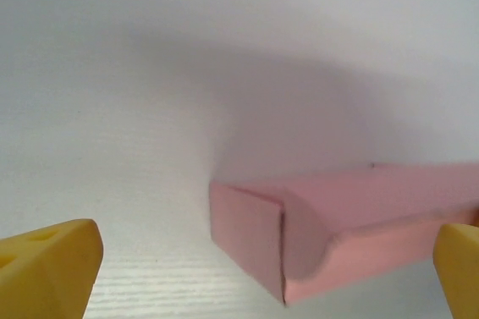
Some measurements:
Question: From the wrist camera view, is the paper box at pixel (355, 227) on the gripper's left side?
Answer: Nope.

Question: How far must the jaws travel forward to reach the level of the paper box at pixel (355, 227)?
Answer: 0.9 inches.

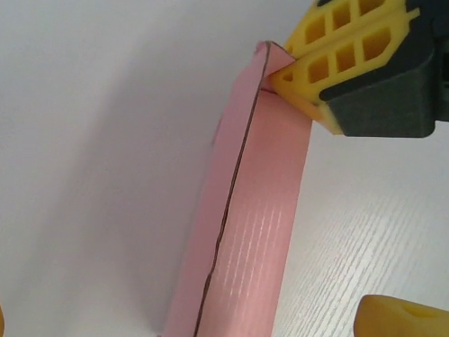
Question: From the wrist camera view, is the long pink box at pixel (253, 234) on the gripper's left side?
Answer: Nope.

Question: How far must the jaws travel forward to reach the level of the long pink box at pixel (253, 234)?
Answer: 2.5 inches.

